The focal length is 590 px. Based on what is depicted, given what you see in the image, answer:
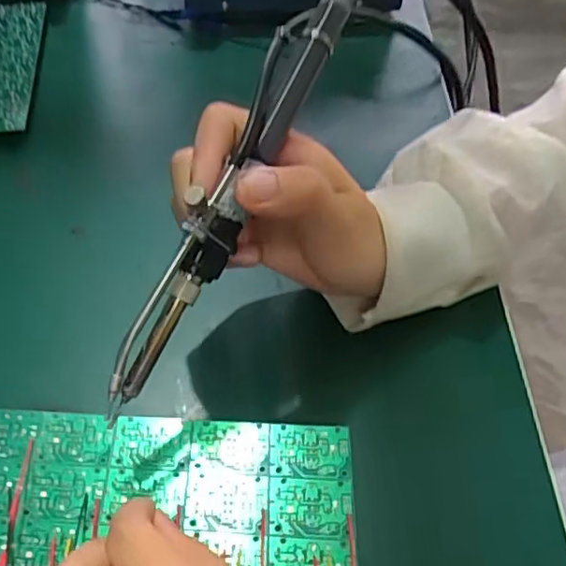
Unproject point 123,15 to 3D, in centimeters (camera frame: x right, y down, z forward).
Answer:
(-14.3, -22.4, 53.2)

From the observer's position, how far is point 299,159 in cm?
25.5

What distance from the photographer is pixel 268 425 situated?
0.854ft

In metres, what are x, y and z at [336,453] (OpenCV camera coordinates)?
(0.021, 0.076, 0.255)

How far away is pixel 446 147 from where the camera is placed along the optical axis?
31.5 centimetres

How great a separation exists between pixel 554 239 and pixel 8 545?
0.993 feet

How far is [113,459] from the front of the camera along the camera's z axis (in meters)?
0.24

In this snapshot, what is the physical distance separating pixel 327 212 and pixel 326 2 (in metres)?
0.08

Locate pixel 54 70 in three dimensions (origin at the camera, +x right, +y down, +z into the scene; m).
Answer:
(-0.181, -0.160, 0.464)

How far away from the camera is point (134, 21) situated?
527 mm

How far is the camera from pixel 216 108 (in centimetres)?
25.1

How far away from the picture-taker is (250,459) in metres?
0.25

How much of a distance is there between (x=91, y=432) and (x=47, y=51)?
357 millimetres

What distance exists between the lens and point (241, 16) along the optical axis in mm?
503

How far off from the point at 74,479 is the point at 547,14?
194.7cm

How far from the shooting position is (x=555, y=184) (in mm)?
322
